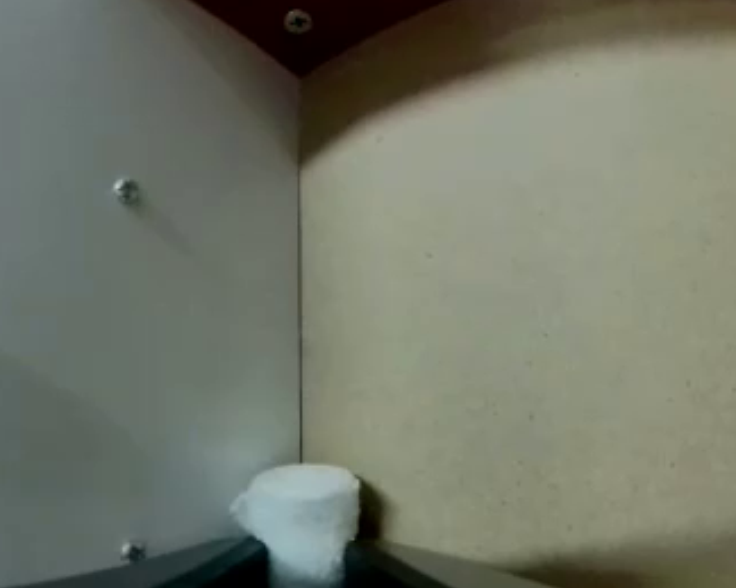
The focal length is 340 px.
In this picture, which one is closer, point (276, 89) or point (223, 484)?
point (223, 484)

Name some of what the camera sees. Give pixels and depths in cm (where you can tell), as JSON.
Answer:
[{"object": "white side wall", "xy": [85, 264], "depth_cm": 7.5}, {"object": "drawer", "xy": [653, 309]}]

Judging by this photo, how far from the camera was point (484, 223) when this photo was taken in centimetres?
10.1

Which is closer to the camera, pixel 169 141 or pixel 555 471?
pixel 555 471

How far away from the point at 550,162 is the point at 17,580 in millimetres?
179

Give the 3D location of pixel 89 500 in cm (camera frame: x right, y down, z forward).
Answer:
(-7.1, 5.1, 6.0)

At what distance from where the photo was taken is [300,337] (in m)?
0.13

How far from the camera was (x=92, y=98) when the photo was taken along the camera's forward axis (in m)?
0.08

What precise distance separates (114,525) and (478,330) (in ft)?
0.38

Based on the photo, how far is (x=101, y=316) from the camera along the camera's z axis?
3.00 inches

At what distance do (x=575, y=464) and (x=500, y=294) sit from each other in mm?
48

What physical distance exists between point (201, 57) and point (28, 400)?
13.2cm

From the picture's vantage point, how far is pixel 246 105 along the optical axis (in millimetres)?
130

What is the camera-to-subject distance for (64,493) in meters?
0.06

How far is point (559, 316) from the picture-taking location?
0.09 meters

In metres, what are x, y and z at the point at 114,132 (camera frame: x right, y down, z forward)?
(-0.073, -0.053, 0.086)

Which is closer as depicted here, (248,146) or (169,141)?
(169,141)

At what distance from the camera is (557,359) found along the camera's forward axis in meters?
0.08
